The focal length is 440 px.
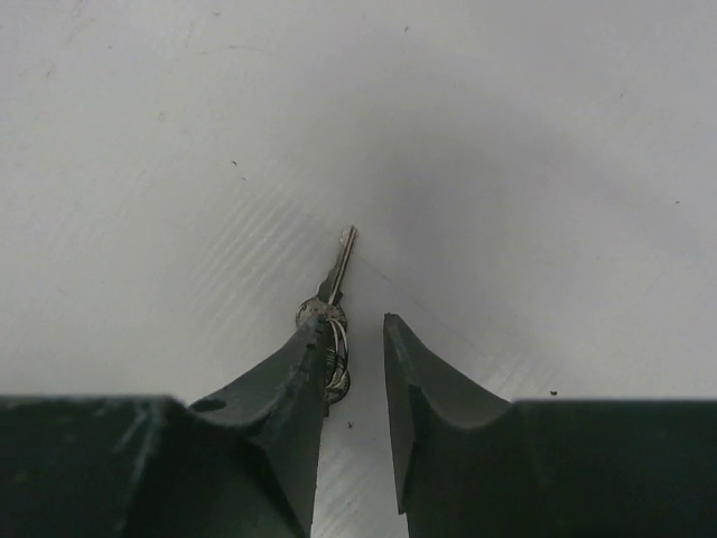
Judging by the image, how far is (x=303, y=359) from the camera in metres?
0.102

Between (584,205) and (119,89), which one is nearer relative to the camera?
(584,205)

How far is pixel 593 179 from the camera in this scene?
0.146 m

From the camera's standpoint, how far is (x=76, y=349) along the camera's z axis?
16.7 cm

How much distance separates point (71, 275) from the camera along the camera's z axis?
168mm

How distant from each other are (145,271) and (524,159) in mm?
144

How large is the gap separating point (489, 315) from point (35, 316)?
6.81 inches

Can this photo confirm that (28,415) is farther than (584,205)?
No

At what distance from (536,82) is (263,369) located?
130mm

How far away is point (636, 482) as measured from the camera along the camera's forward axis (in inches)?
1.21

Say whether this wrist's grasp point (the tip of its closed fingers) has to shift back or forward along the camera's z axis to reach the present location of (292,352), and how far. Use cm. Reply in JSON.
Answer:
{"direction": "back", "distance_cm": 4.3}

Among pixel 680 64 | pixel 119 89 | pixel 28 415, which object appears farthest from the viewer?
pixel 119 89

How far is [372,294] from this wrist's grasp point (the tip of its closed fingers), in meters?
0.012

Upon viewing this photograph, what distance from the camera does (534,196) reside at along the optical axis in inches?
5.82

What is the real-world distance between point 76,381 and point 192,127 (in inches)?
4.23

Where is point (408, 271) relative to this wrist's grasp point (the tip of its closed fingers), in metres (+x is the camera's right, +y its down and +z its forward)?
(0.018, -0.018, 0.003)

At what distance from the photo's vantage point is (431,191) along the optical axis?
0.152 meters

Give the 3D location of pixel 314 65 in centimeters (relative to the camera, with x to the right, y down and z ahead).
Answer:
(-1.7, -7.5, 15.8)

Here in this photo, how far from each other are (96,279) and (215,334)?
2.07 inches

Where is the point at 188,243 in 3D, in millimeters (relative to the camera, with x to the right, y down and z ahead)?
(-64, -11, 162)

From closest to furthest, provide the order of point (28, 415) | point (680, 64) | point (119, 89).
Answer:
1. point (28, 415)
2. point (680, 64)
3. point (119, 89)

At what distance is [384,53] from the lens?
155mm

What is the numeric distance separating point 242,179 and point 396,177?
2.22 inches

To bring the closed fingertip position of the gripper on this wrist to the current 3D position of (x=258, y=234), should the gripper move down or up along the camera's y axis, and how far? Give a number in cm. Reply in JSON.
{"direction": "up", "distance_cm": 3.1}

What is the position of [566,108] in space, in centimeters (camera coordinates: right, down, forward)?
(7.0, -5.6, 14.7)

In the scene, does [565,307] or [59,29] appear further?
[59,29]

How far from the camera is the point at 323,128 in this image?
0.157 meters
